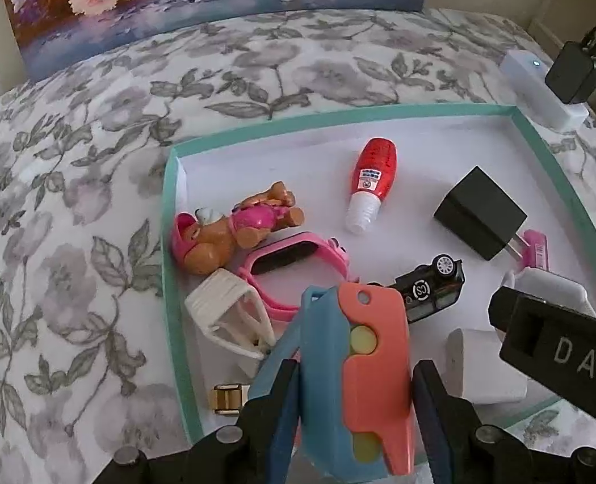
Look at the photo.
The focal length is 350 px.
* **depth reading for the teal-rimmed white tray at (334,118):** 247 mm
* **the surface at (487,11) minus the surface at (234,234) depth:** 248 mm
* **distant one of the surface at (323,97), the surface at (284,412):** the surface at (323,97)
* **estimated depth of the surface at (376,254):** 217 mm
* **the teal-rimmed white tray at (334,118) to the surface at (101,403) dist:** 254 mm
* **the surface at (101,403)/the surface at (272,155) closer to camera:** the surface at (101,403)
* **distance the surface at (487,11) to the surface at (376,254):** 539 mm
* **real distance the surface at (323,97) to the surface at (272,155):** 84 mm
